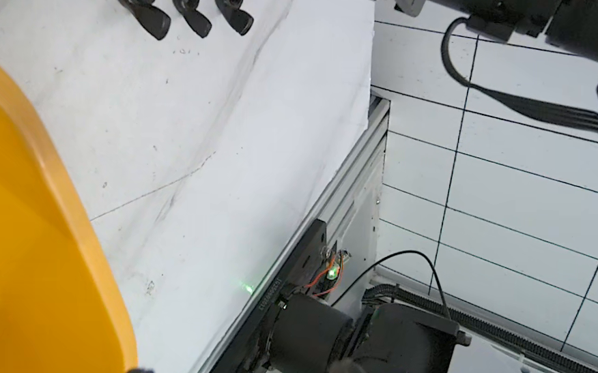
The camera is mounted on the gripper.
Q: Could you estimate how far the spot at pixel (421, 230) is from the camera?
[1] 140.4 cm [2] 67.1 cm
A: [2]
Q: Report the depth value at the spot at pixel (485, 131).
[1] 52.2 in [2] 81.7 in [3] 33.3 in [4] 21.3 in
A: [4]
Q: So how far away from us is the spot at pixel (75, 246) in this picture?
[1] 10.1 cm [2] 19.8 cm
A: [1]
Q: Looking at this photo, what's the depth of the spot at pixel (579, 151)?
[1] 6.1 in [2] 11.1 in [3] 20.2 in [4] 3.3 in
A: [3]
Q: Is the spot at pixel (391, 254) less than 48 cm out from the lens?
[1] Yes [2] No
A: [2]
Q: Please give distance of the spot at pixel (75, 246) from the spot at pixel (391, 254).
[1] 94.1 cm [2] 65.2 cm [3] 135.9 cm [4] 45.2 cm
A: [2]
